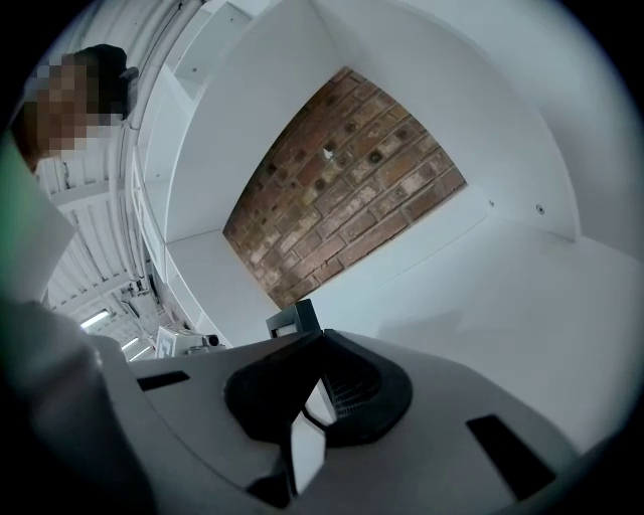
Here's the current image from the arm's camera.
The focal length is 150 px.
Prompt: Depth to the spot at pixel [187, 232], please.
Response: 16.5 inches

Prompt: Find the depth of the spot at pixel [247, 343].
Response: 16.0 inches

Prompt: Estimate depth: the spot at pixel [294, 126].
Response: 16.1 inches

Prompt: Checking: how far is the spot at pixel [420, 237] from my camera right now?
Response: 12.5 inches

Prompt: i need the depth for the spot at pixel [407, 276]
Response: 13.2 inches

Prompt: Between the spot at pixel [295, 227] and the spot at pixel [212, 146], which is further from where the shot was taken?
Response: the spot at pixel [295, 227]

